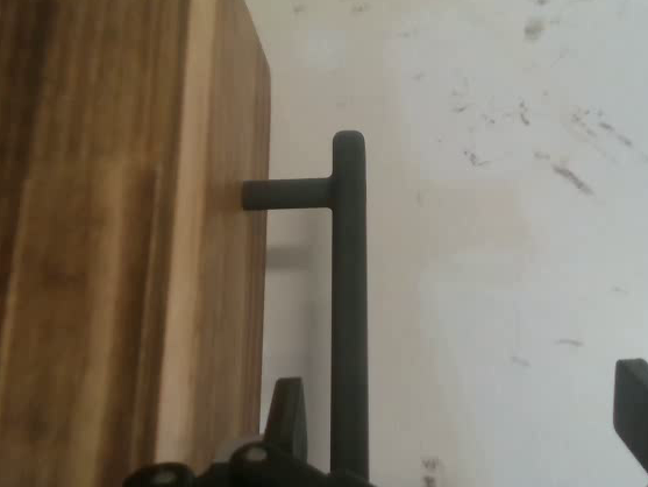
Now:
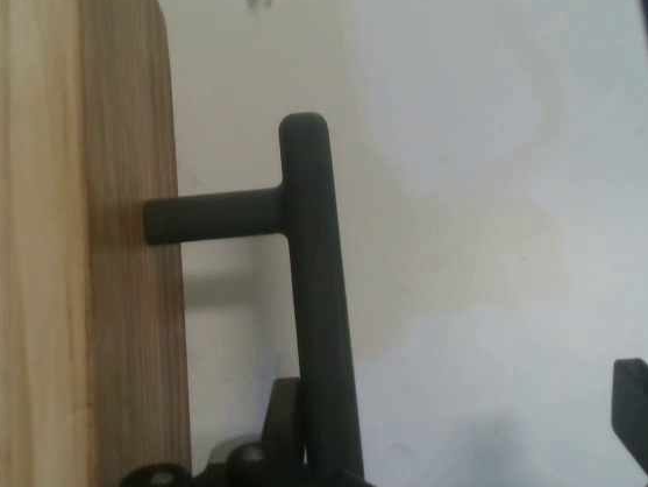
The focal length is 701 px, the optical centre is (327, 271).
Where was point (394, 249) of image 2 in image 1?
out of view
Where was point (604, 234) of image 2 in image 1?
out of view
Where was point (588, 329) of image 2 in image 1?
out of view
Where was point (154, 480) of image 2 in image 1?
on the gripper
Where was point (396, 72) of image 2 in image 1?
out of view
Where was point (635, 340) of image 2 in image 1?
out of view
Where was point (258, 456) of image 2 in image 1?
on the gripper
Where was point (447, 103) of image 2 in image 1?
out of view
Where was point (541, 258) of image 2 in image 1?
out of view
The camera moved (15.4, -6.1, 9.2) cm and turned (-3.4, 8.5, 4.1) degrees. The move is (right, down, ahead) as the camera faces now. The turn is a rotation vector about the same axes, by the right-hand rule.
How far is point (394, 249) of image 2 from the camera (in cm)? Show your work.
Same point in image 1: out of view, so can't triangulate
Estimated depth ≈ 27.5 cm
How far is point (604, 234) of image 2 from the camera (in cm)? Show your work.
Same point in image 1: out of view, so can't triangulate
Estimated depth ≈ 27.6 cm
